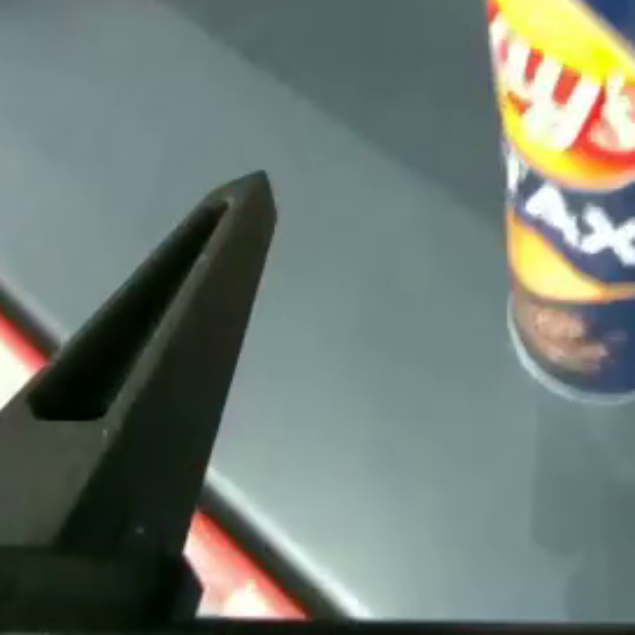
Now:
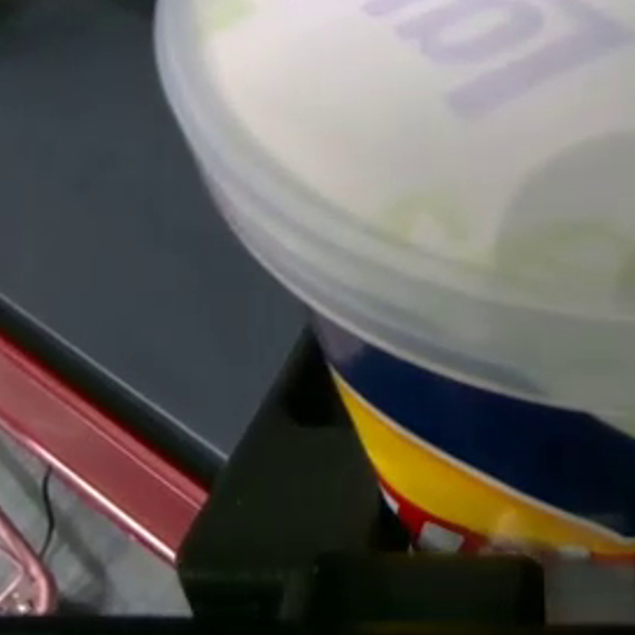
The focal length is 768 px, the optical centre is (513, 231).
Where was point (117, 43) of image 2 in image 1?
out of view
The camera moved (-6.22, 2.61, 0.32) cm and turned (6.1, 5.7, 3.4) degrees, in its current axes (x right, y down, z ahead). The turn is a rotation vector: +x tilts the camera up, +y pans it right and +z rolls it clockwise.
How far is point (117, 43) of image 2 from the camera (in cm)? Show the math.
Match in image 1: out of view, so can't triangulate
Depth by eye ≈ 35.7 cm
